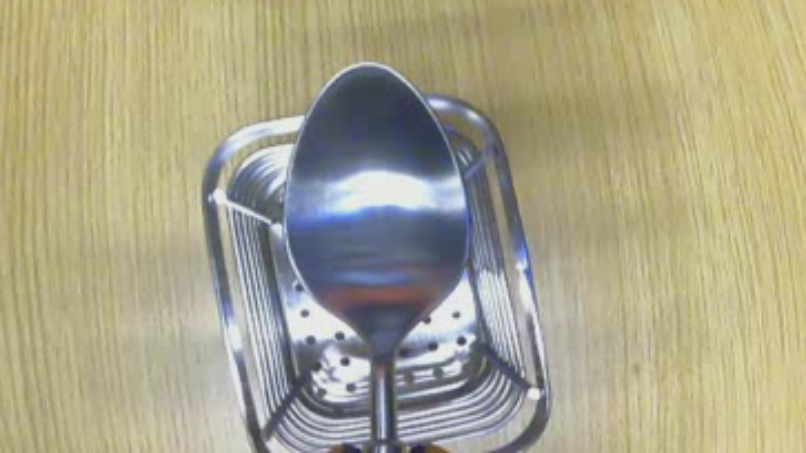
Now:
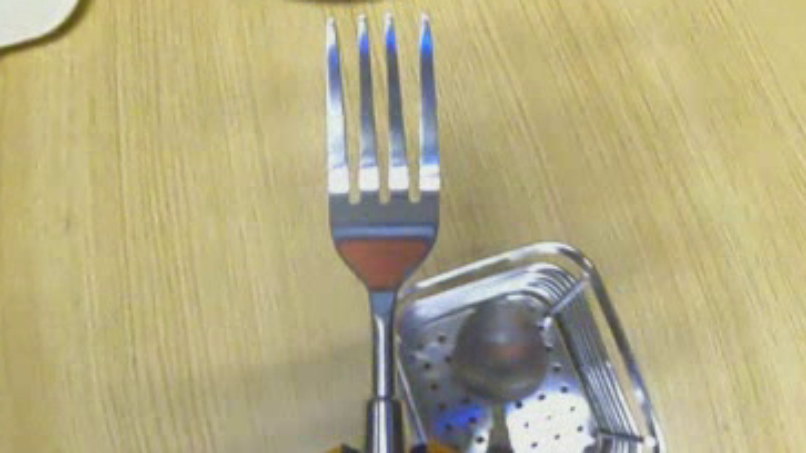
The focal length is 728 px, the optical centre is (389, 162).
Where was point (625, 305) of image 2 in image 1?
[537, 195]
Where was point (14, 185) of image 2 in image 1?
out of view
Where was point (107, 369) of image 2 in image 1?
out of view
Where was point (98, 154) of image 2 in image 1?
out of view
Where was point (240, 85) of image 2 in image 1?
out of view
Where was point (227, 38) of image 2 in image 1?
out of view
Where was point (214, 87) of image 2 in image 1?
out of view
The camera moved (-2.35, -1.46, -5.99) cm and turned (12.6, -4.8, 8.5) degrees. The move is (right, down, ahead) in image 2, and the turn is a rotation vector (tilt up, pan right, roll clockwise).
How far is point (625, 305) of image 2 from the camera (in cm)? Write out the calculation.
Same point in image 1: (537, 195)
Lens distortion: too large to triangulate
Estimated depth ≈ 31.9 cm
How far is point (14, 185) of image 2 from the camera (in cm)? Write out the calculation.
Same point in image 1: out of view, so can't triangulate
Estimated depth ≈ 39.0 cm
